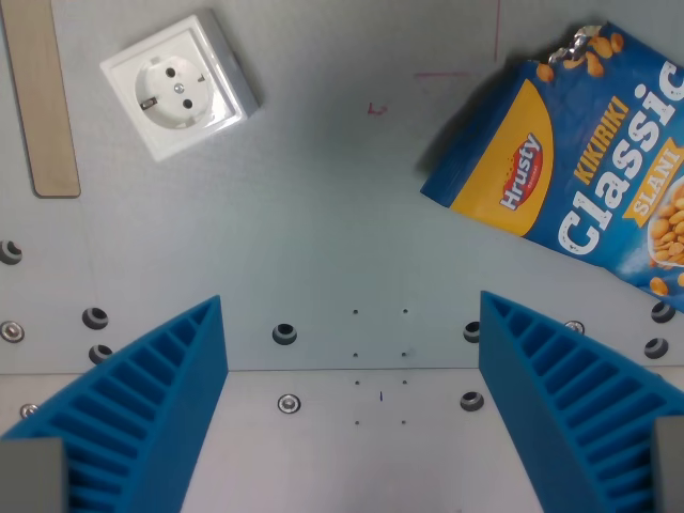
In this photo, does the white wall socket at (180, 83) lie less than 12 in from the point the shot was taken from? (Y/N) N.
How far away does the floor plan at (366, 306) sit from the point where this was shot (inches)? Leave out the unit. Floor plan not visible.
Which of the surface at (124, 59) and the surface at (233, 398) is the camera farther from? surface at (233, 398)
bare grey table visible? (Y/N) Y.
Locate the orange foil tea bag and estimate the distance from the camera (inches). Orange foil tea bag not visible.
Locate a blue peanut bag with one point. (583, 160)
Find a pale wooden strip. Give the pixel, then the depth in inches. (45, 102), 19.8 in
